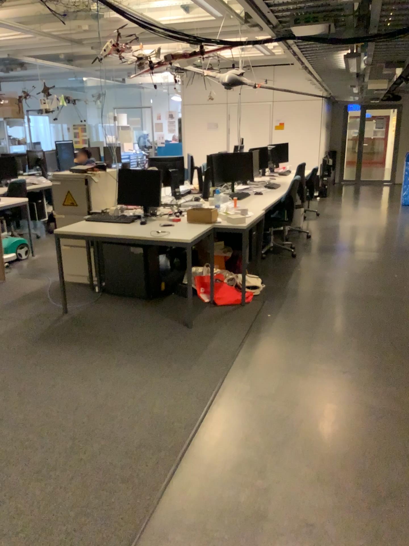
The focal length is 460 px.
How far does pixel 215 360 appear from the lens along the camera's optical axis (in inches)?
123

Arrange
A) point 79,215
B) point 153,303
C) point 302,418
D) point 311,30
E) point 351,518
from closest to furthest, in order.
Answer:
point 351,518, point 302,418, point 311,30, point 153,303, point 79,215

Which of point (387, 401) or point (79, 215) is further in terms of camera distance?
point (79, 215)

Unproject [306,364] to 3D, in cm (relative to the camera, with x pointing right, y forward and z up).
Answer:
(68, 303, -65)

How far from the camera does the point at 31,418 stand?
2.48 m

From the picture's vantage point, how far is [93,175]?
14.9 feet

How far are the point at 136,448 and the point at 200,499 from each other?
1.49 feet

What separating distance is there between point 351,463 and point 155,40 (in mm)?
3275

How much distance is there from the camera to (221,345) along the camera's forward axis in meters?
3.33

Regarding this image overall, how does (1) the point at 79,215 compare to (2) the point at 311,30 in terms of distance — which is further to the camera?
(1) the point at 79,215

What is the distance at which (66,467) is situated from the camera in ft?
6.95

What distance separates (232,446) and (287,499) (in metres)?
0.40

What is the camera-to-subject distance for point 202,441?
90.4 inches

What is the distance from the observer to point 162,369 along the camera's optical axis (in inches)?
118

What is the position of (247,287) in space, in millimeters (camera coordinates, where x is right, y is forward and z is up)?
(397, 4172, -191)

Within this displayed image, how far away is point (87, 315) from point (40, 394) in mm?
1219

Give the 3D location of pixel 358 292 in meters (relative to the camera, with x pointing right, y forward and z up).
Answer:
(1.47, 4.34, -0.24)

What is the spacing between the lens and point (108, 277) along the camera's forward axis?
14.3ft

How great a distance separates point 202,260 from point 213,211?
0.47 meters

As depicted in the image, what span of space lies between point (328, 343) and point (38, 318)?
7.74 feet

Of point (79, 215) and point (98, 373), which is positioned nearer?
point (98, 373)

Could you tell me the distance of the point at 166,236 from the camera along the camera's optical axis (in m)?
3.68

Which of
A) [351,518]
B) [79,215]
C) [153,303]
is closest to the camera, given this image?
[351,518]
